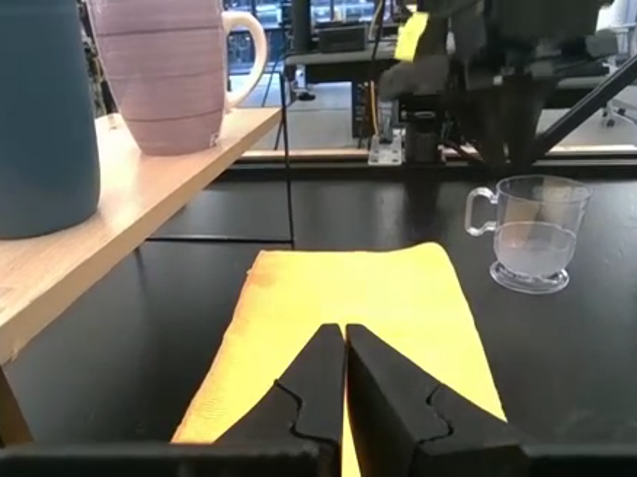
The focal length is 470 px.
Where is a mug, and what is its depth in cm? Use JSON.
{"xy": [540, 202], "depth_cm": 37.8}
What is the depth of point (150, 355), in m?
0.359
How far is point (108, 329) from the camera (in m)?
0.395
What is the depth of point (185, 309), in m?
0.415
